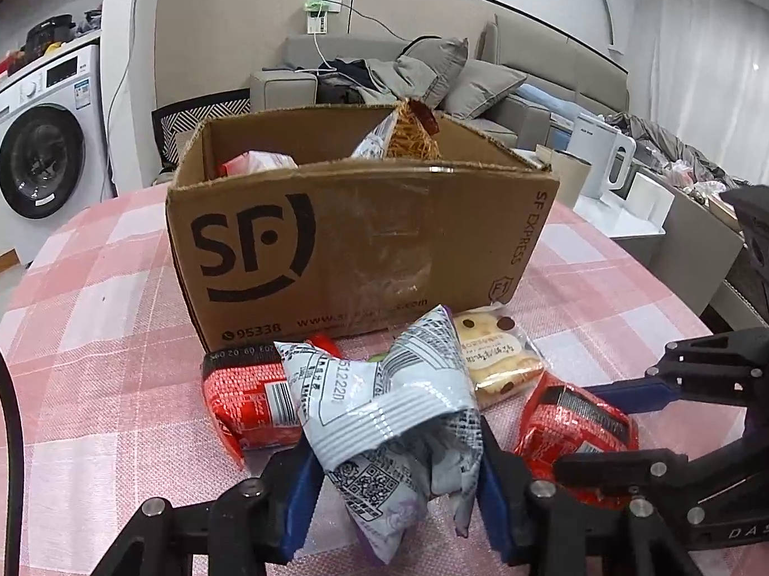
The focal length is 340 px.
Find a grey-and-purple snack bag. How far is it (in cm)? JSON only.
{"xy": [396, 407], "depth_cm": 8.8}
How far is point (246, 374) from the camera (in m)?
0.168
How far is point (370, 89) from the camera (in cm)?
131.2
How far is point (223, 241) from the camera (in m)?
0.146
